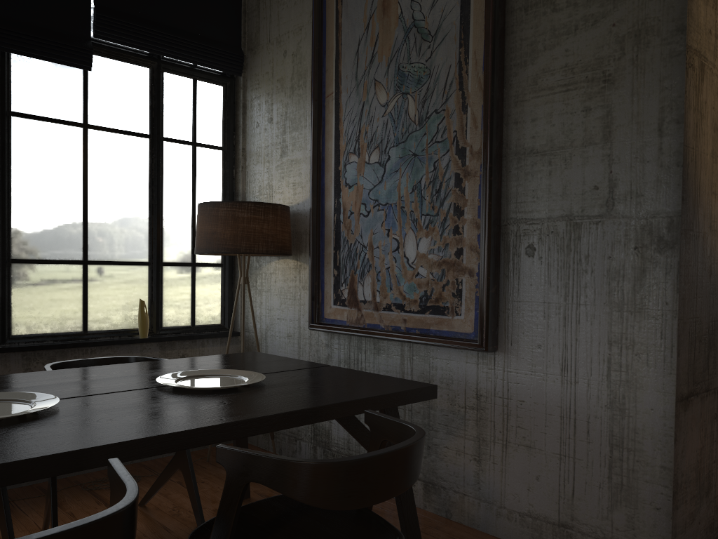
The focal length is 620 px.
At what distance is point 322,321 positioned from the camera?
474 centimetres

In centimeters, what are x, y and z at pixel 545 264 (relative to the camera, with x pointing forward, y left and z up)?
(344, -103, 14)

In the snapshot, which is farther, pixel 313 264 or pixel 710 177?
pixel 313 264

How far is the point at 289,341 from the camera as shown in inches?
202

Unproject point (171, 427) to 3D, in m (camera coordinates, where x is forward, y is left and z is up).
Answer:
(2.19, 0.66, -0.49)

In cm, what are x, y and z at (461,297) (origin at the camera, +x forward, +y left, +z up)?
(378, -62, -5)

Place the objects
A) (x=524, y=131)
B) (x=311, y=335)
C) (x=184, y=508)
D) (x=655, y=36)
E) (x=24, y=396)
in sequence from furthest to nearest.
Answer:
(x=311, y=335) → (x=184, y=508) → (x=524, y=131) → (x=655, y=36) → (x=24, y=396)

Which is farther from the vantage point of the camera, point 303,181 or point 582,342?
point 303,181

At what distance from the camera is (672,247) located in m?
2.95

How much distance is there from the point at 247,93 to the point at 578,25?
3.14 meters

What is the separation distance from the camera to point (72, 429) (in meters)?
2.16

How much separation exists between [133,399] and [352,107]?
270cm

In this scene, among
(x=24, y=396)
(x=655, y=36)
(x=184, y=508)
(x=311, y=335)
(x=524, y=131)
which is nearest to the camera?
(x=24, y=396)

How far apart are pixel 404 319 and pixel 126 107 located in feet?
9.27

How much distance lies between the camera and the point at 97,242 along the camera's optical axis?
4.81 meters

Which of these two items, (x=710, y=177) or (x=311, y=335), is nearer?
(x=710, y=177)

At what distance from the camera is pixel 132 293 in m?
5.02

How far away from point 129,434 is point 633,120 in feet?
8.86

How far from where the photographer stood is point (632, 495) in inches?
122

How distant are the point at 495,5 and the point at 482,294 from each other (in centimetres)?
164

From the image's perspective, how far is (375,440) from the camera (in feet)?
8.27

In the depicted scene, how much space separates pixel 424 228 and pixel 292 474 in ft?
7.84

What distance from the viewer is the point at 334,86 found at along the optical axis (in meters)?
4.61
